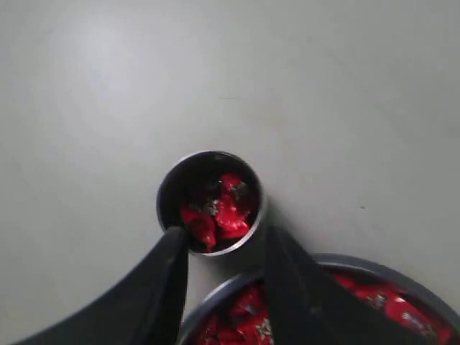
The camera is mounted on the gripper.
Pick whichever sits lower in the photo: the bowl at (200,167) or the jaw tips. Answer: the jaw tips
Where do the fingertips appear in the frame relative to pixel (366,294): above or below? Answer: above
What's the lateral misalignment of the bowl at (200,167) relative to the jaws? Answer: left by 0.7 inches
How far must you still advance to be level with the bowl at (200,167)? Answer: ~4.7 inches
